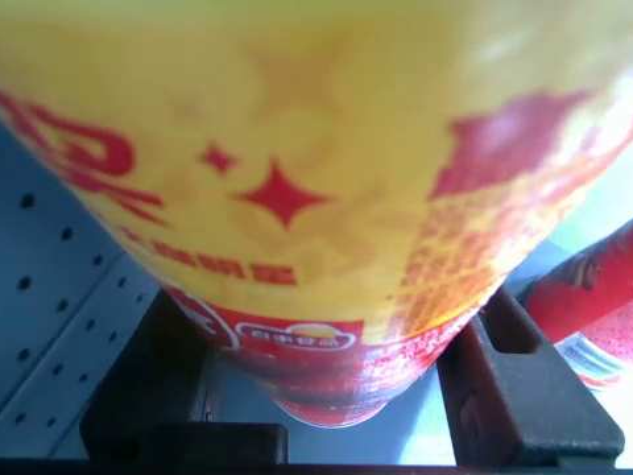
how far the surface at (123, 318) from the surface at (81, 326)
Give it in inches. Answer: 1.1 inches.
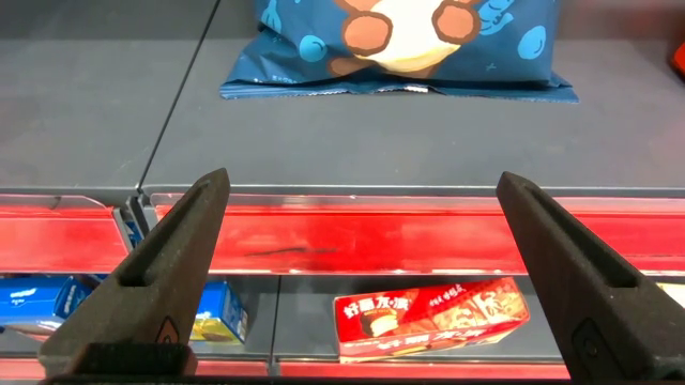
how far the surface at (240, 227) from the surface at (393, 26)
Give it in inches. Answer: 5.0 inches.
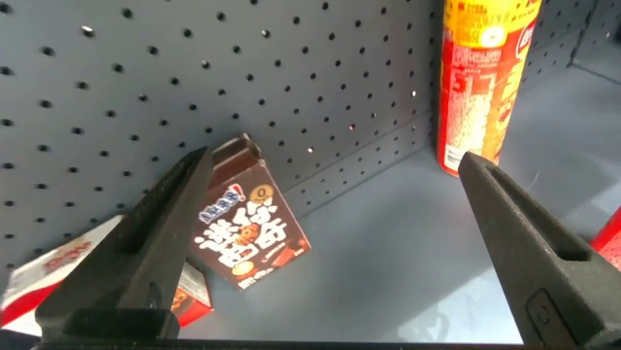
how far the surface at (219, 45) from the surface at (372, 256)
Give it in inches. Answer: 9.9 inches.
